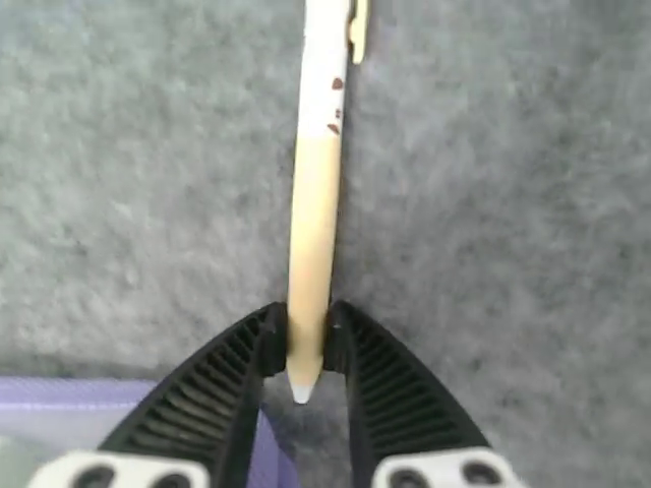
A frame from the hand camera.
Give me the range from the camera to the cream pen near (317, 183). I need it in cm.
10.6
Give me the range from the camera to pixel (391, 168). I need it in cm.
11.2
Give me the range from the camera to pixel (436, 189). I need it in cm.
11.1
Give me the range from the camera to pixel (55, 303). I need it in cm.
12.3
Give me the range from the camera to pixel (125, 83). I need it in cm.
11.5
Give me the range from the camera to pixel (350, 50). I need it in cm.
10.9
